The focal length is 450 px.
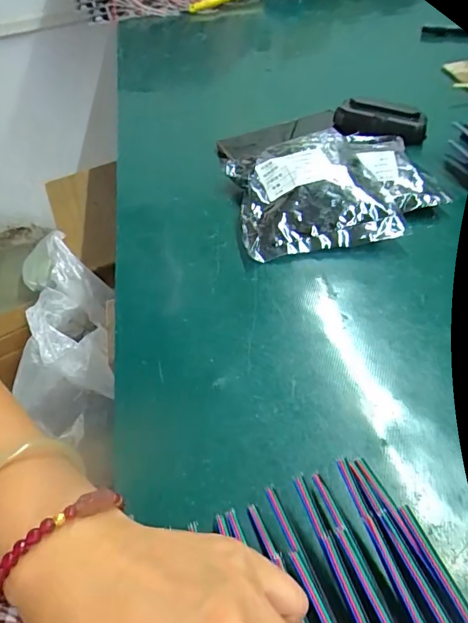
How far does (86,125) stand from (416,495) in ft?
4.572

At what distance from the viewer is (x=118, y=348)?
34.8cm

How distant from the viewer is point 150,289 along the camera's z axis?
0.390 meters

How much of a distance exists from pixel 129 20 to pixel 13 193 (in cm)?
78.6

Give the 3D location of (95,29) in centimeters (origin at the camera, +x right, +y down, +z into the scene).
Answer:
(-32.4, -65.9, 105.5)

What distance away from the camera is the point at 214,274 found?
1.305 feet

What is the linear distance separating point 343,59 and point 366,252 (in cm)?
87.1

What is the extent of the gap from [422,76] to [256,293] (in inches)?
40.95

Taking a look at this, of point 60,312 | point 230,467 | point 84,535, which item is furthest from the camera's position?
point 60,312

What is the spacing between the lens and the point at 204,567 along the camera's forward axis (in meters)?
0.181

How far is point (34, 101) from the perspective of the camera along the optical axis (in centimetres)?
132.4

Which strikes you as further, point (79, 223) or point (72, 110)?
point (72, 110)

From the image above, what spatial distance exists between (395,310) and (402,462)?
0.127 metres

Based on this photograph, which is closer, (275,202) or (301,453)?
(301,453)

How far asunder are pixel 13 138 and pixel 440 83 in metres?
1.246

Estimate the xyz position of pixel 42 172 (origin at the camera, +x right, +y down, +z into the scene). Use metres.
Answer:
(-0.636, -0.464, 1.503)

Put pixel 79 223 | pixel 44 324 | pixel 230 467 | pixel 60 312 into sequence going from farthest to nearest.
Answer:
pixel 79 223, pixel 60 312, pixel 44 324, pixel 230 467

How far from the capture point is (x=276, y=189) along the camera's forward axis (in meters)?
0.436

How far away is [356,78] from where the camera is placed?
1.130m

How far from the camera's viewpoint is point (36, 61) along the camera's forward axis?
121.8 cm

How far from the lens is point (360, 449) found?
0.898 ft

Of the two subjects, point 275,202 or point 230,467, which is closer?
point 230,467

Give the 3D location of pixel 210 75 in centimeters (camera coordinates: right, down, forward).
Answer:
(-5.4, -55.7, 106.6)
